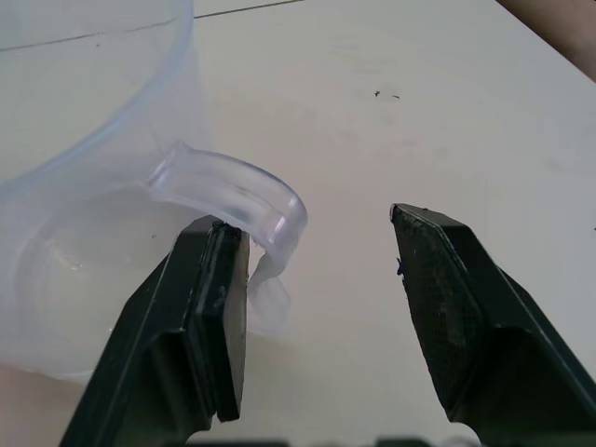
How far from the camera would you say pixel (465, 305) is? Approximately 6.2 cm
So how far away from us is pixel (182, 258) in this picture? Approximately 6.6 cm
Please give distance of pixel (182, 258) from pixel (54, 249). Approximately 10.5 cm
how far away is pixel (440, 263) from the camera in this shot Approximately 7.1 cm
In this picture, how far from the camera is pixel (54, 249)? Approximately 14.1 cm
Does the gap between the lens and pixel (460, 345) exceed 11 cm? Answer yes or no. No
